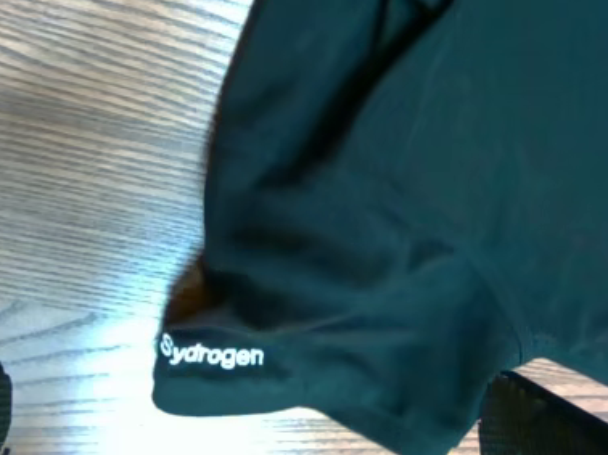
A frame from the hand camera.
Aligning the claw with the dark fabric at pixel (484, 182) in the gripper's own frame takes 106 mm right and 21 mm down.
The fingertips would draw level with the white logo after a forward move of 111 mm.
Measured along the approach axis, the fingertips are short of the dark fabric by 144 mm.
